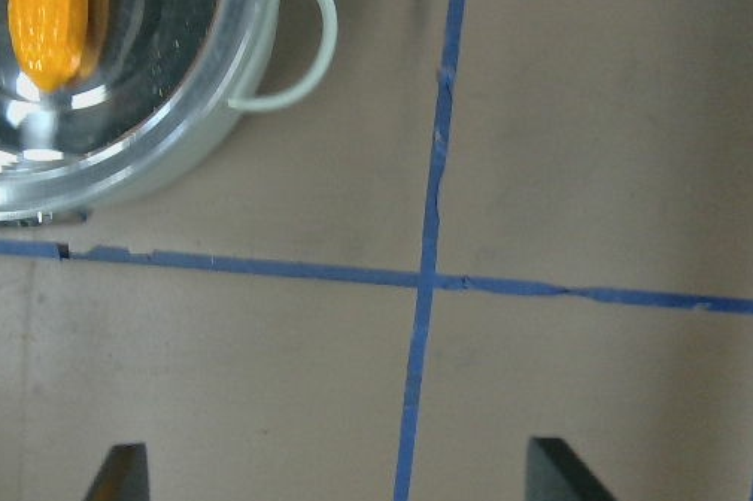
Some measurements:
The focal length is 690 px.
Q: Tell me how to nudge the arm so it's aiming right at the pot @ [152, 131]. Give it in cm.
A: To center the pot @ [152, 131] on the tool axis, the gripper moves 6.7 centimetres left and 7.7 centimetres up.
Q: What's the distance to the pot @ [152, 131] from the camera position? Give it in cm.
A: Seen from the camera, the pot @ [152, 131] lies at a depth of 29.6 centimetres.
